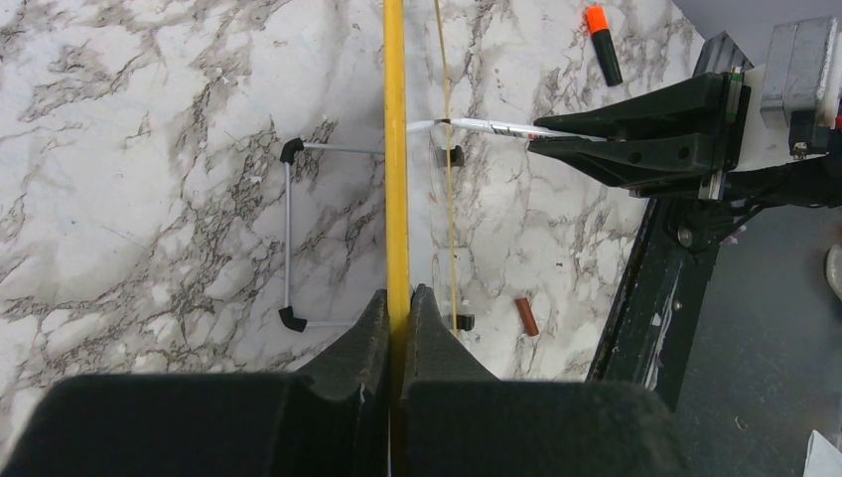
How far are you from the yellow strip near x=395, y=179? Measure from the fingertips. Answer: 2.0 inches
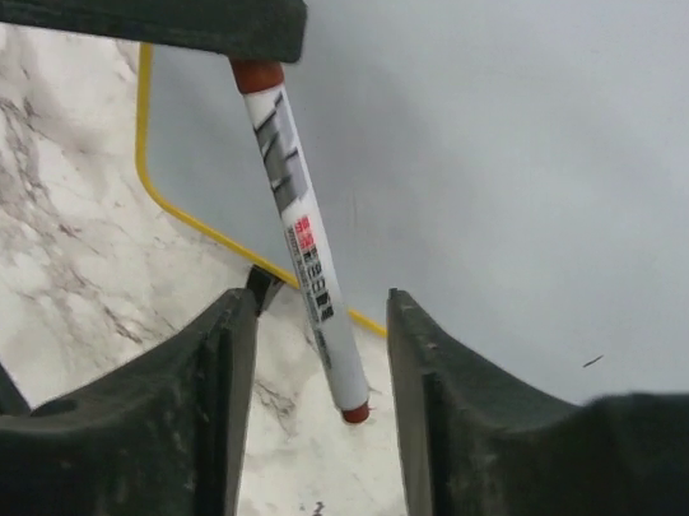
How far are you from the whiteboard near x=581, y=88? Measure from the fingertips. Answer: 4.4 inches
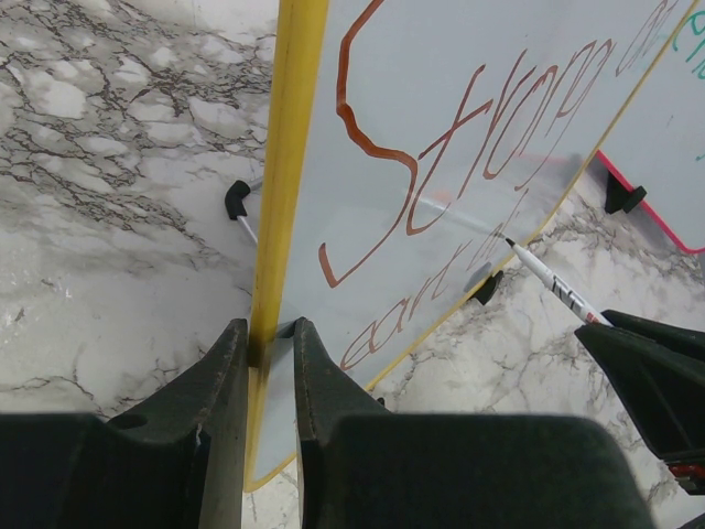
How far are you from the marker near x=564, y=292? Measure from the fingertips. Answer: 9.1 inches
